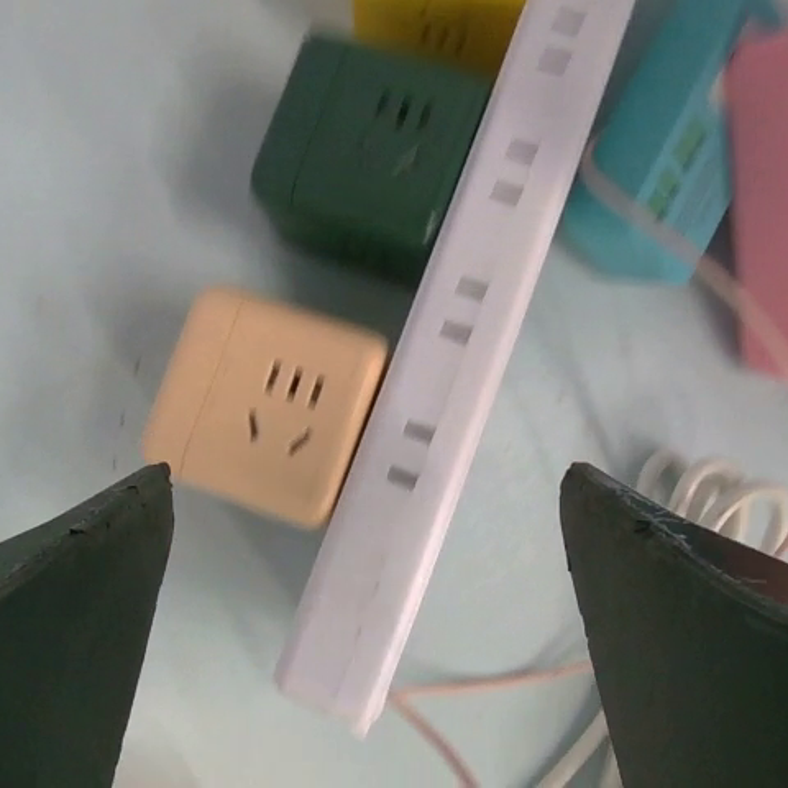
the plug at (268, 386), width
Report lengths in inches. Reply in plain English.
Just about 2.2 in.
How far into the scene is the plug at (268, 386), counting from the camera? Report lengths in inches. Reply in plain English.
Roughly 7.7 in from the viewpoint.
